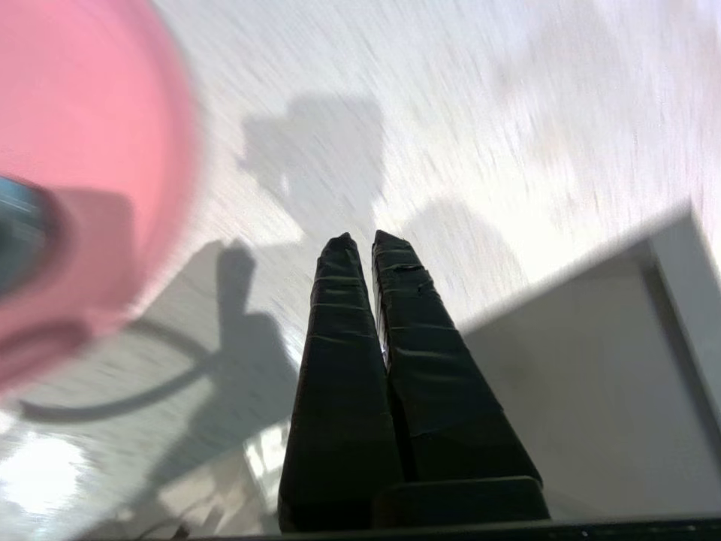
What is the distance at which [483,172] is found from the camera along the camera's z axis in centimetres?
26.8

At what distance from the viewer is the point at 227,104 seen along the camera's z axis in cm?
22.7

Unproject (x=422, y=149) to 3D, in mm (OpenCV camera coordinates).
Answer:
(32, -63, 258)

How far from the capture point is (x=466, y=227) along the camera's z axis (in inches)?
10.31

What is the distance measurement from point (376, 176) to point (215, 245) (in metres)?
0.087

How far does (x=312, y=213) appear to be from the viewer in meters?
0.236

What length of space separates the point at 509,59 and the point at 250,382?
0.224 m

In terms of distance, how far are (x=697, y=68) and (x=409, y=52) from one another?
0.202 m

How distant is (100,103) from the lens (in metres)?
0.207

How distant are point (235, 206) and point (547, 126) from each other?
182 millimetres

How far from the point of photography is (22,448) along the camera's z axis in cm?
18.9

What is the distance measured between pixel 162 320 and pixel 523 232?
0.627ft

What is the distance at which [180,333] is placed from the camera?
0.695 feet

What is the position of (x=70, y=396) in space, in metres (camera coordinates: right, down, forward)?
(-0.121, 0.053, 0.196)

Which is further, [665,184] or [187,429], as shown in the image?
[665,184]

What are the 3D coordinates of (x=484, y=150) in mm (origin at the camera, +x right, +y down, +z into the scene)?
(67, -65, 270)

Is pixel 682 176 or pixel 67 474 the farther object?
pixel 682 176

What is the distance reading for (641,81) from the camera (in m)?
0.310

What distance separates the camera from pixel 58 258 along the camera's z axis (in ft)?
0.648

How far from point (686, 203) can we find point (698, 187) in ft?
0.049

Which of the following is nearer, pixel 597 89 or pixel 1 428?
pixel 1 428
